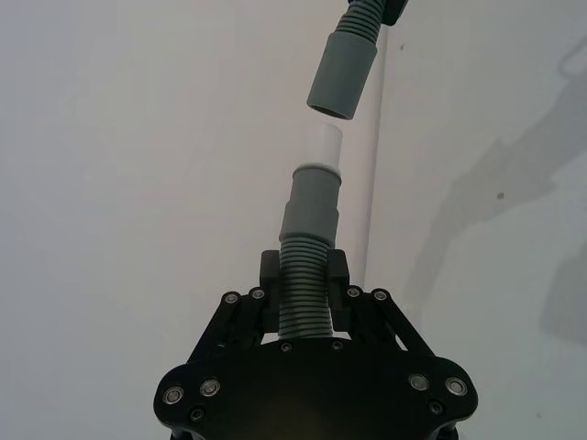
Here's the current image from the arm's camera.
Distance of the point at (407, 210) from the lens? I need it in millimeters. About 341 millimeters
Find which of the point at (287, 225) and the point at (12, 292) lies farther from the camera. The point at (12, 292)
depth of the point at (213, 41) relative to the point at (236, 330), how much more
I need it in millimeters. About 320 millimeters
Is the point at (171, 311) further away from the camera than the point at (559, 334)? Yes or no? Yes
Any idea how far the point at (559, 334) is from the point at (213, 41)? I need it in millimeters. About 456 millimeters
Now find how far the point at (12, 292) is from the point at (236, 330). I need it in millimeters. About 357 millimeters
